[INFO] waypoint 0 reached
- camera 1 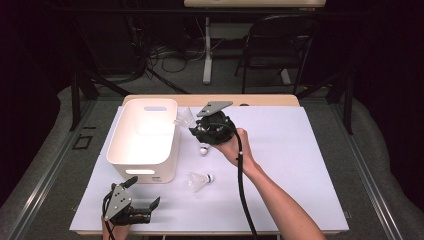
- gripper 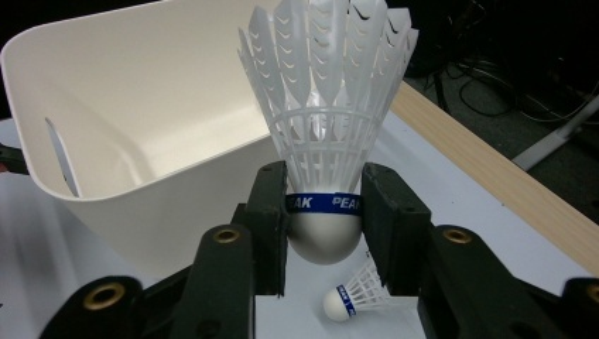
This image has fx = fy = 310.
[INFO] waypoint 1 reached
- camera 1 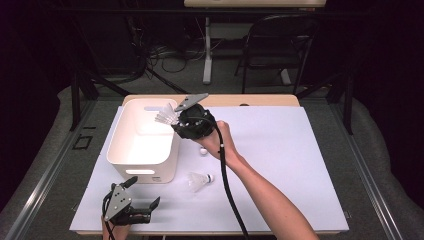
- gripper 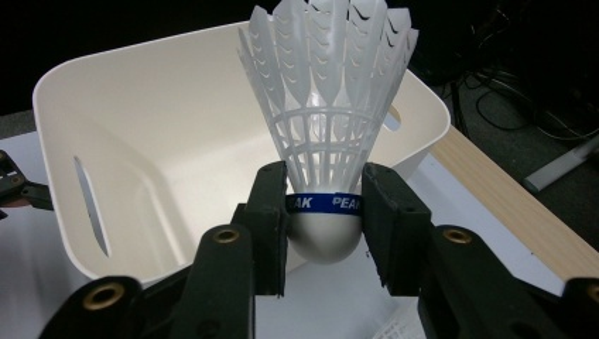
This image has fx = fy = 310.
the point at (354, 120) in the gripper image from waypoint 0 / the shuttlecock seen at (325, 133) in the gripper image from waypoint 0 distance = 0.8cm.
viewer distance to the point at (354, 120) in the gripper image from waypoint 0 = 8.4cm.
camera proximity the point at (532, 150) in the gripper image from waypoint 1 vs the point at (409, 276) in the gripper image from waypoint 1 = The point at (409, 276) in the gripper image from waypoint 1.
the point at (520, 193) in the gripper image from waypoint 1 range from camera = 40.8cm.
